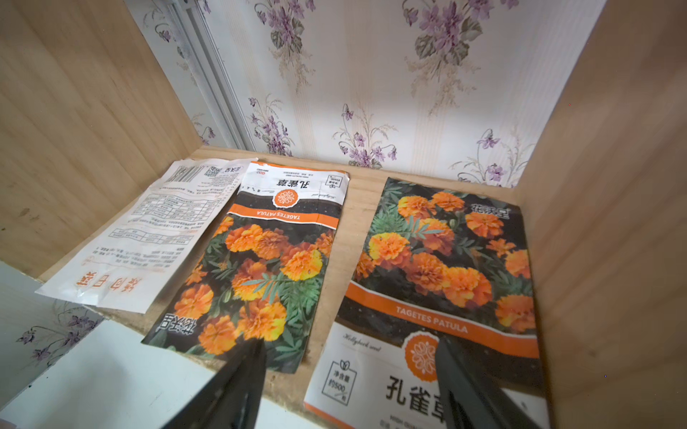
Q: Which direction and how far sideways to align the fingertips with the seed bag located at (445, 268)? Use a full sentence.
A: The lateral shift required before the jaws line up with the seed bag located at (445, 268) is 0.068 meters to the right.
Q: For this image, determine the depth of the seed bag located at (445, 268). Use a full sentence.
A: In this image, the depth of the seed bag located at (445, 268) is roughly 0.167 meters.
